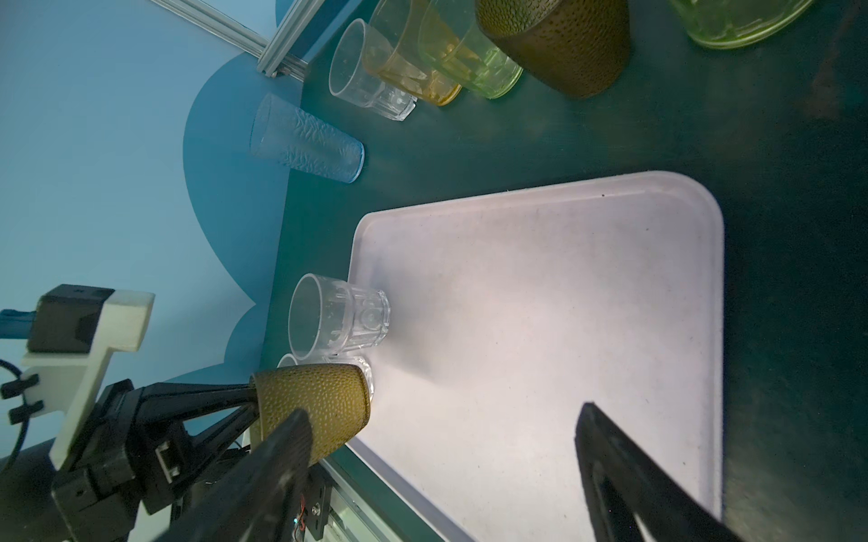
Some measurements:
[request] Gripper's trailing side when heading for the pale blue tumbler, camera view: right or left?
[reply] Right
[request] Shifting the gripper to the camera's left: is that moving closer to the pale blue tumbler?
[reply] Yes
